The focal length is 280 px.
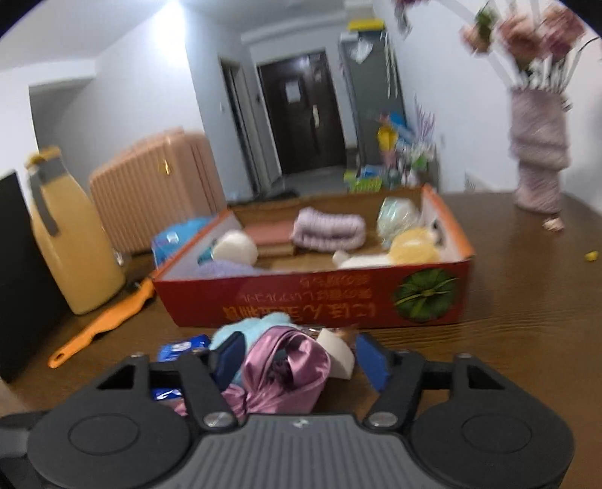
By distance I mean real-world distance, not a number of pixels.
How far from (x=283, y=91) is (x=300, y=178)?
1.579 meters

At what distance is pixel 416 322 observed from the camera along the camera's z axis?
242 mm

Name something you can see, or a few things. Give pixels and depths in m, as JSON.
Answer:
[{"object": "box", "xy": [301, 301], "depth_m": 0.254}, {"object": "yellow jug", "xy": [72, 241], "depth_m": 0.364}, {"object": "white wedge", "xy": [339, 357], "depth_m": 0.208}, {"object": "bow", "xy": [286, 372], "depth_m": 0.180}]

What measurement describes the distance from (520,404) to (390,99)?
3.085 metres

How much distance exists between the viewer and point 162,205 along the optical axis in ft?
1.711

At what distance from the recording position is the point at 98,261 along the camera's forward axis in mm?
417

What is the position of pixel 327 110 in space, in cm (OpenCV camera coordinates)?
(41.6, -267.7, 407.7)

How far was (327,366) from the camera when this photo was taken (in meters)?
0.180

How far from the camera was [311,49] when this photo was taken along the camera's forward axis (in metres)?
3.521

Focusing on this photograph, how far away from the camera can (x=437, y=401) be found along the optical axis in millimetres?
170

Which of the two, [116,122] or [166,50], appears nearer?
[166,50]

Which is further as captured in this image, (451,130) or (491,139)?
(451,130)

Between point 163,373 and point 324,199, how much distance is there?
0.386 metres

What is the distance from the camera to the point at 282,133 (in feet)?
14.427

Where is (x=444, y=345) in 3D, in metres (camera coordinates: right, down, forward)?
(0.126, 0.065, 0.219)

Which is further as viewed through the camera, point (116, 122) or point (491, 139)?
point (116, 122)

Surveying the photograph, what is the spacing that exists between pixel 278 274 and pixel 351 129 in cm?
466.6

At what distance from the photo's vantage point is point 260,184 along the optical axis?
12.871ft
